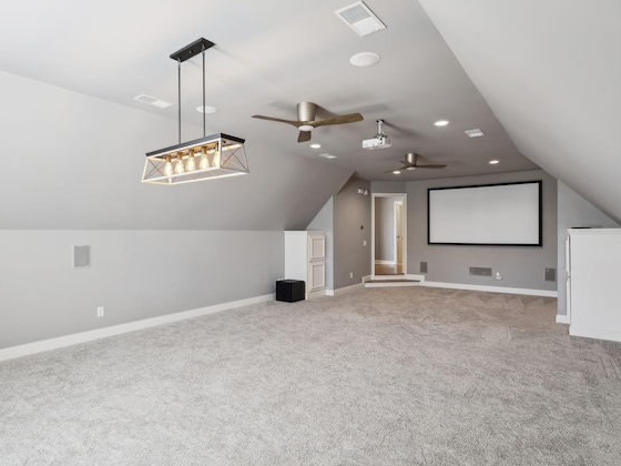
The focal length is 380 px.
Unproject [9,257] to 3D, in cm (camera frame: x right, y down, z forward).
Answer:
(-349, 29, 435)

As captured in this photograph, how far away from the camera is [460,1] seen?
6.04 feet

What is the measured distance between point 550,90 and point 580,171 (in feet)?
7.26

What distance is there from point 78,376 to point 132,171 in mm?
2421

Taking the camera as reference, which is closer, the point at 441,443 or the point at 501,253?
the point at 441,443

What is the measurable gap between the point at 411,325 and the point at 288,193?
326 cm

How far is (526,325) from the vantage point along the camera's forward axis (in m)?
5.81

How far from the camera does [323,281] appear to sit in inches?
334

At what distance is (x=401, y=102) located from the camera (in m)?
4.15

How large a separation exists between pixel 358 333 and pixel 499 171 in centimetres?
564

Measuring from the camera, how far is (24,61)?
9.91 ft

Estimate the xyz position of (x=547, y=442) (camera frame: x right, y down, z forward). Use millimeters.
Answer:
(1617, 1429, 2629)

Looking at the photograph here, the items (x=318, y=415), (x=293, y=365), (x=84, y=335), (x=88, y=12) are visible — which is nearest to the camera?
(x=88, y=12)

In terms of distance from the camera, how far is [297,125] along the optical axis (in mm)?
4047

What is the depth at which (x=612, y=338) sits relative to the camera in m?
5.02

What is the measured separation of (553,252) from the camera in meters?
8.39

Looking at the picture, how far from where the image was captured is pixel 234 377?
12.3 feet

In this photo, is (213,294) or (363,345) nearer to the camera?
(363,345)

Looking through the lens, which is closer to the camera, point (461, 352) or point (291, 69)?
point (291, 69)

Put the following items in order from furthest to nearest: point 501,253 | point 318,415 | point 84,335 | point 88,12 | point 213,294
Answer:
point 501,253
point 213,294
point 84,335
point 318,415
point 88,12

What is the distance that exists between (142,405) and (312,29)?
10.6 ft

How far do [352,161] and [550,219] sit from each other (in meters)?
4.71

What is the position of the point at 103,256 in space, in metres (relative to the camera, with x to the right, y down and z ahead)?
(-2.86, 0.33, 5.20)
